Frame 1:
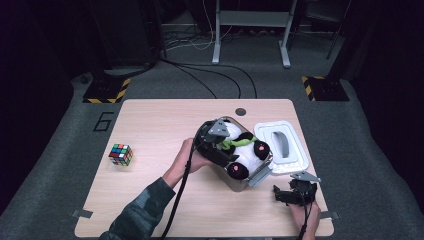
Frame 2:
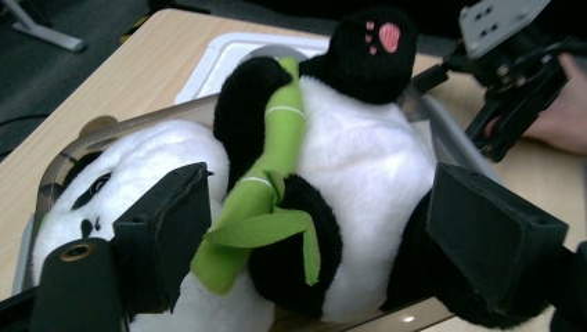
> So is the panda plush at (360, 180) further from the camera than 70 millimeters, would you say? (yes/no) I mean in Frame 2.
Yes
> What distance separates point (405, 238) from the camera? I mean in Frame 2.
132 millimeters
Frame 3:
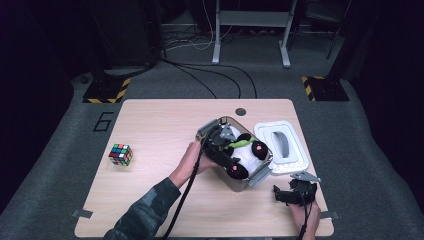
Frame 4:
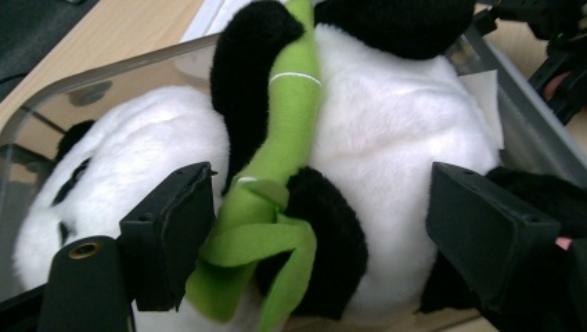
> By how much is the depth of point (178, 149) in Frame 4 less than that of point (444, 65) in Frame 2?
207 millimeters
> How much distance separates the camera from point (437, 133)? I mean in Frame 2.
180 millimeters
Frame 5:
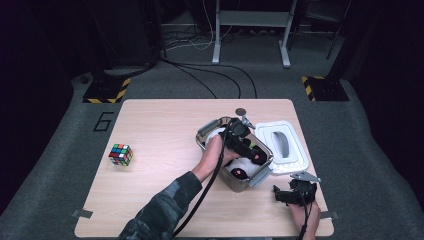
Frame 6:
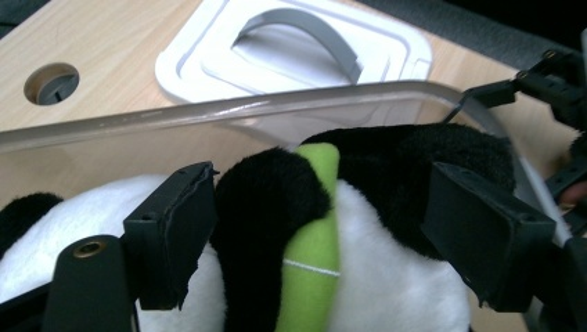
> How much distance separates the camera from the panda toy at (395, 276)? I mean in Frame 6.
113 millimeters
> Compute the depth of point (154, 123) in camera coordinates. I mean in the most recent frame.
124 millimeters
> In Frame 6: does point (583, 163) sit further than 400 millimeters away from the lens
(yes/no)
No
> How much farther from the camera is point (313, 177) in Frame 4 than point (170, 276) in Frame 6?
39 millimeters
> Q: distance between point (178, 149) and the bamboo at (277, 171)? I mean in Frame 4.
42 millimeters
